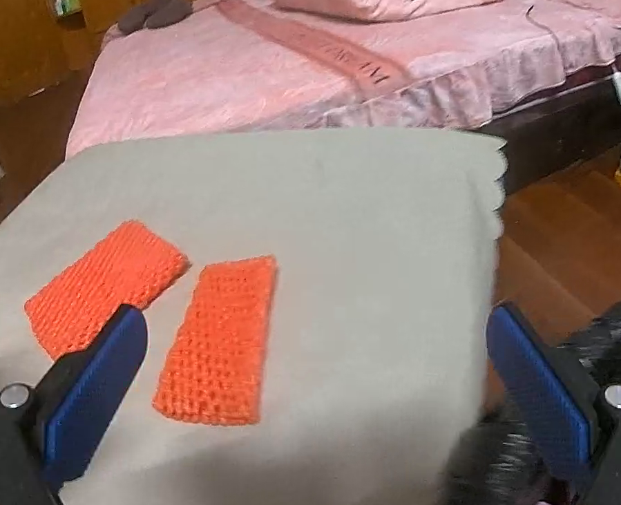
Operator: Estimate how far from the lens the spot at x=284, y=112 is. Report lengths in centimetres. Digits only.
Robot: 75.4
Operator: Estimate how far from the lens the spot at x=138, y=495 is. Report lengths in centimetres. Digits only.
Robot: 21.2
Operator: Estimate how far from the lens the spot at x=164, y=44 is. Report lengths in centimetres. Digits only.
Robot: 126.5
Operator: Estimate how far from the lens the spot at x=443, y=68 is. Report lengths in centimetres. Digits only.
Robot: 82.4
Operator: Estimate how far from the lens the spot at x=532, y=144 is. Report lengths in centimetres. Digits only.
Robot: 103.1
